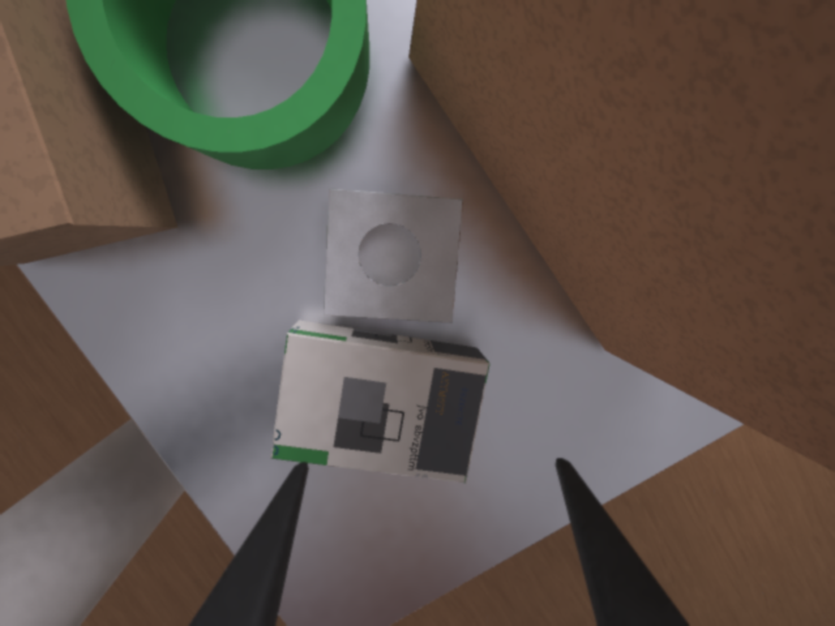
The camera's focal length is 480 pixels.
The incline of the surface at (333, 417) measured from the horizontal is 0°.
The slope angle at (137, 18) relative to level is 90°.
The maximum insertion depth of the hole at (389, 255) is 0.4 cm.
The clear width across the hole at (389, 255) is 2.9 cm.
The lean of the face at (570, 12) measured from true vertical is 0°.
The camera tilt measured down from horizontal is 80°.
